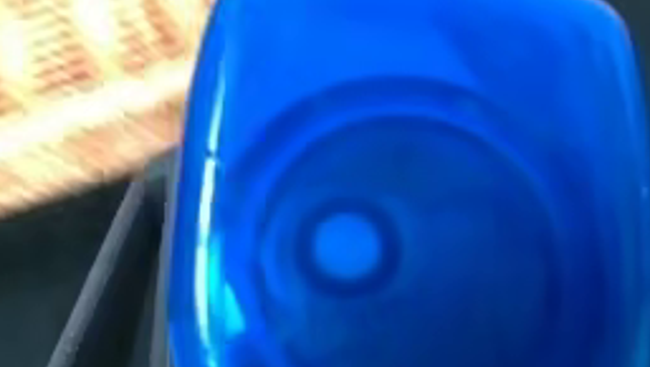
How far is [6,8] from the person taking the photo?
0.268 m

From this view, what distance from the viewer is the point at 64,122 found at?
0.202m

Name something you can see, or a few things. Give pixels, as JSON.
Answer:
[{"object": "blue cap", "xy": [413, 254]}]

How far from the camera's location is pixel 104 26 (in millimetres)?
272

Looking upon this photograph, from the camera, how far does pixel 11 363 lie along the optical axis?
0.821 feet
